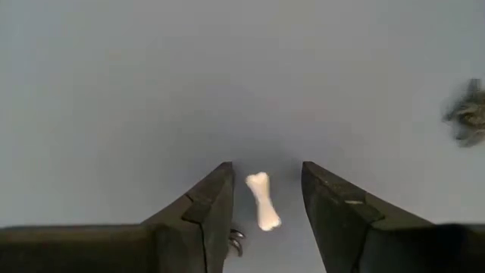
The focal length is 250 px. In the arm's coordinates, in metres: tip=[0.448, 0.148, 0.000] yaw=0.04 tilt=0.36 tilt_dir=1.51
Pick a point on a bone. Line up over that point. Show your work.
Bone: pixel (264, 200)
Going straight down, the gripper lands at: (265, 178)
Offset right in the picture ~ 0.000 m
Offset up in the picture ~ -0.009 m
Picture right, in the arm's axes = (cos(yaw), sin(yaw)) = (cos(0.04), sin(0.04)) = (0.999, 0.040)
Picture up, in the arm's axes = (-sin(yaw), cos(yaw)) = (-0.040, 0.999)
Move = offset right * picture right + offset up * picture up = 0.000 * (0.999, 0.040) + (-0.009) * (-0.040, 0.999) = (0.000, -0.009) m
Target = tip + move = (0.448, 0.148) + (0.000, -0.009) = (0.448, 0.139) m
Distance to move = sqrt(0.000**2 + (-0.009)**2) = 0.009 m
Lined up already (within 0.02 m)? 0.009 < 0.02, so yes
